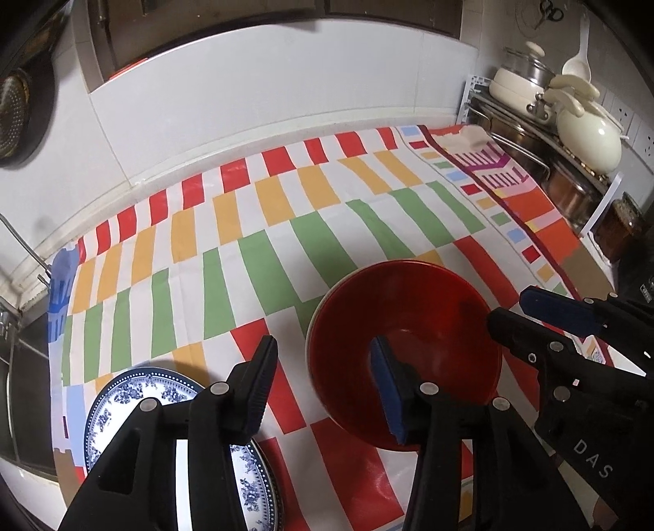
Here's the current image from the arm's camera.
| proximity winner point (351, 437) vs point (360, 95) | point (351, 437) |
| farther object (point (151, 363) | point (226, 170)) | point (226, 170) |
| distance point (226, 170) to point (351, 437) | 37.2 centimetres |
